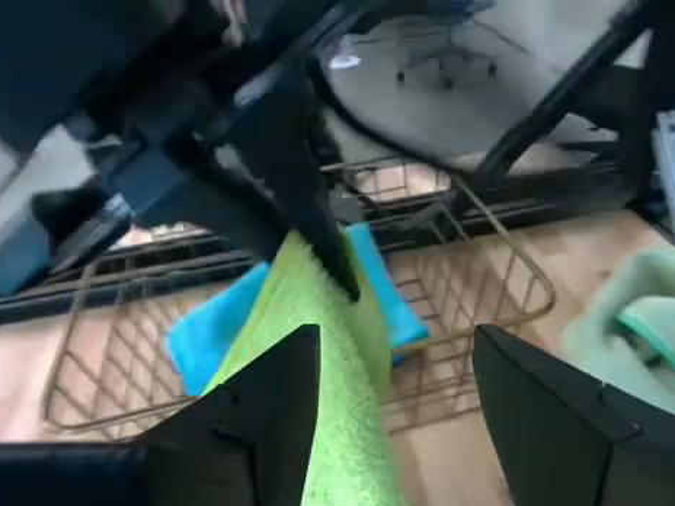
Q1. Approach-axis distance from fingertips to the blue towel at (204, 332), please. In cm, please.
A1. 21.9

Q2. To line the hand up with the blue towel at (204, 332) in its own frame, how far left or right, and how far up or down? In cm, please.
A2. left by 12.9, down by 11.2

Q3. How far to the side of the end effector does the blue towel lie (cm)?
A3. left by 12.9

